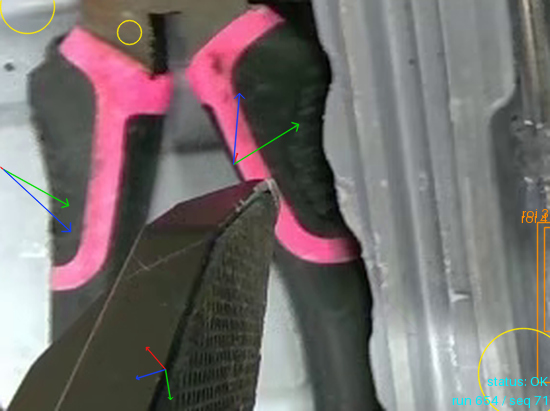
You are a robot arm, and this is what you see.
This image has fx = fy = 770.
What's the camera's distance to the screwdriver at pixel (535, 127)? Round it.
12 cm.
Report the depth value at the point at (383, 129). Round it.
12 cm.
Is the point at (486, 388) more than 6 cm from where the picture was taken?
Yes.
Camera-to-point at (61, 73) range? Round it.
13 cm.
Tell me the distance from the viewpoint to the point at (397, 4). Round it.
12 cm.
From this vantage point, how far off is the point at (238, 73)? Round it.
12 cm.
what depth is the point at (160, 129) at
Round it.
13 cm.
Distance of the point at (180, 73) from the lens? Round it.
13 cm.
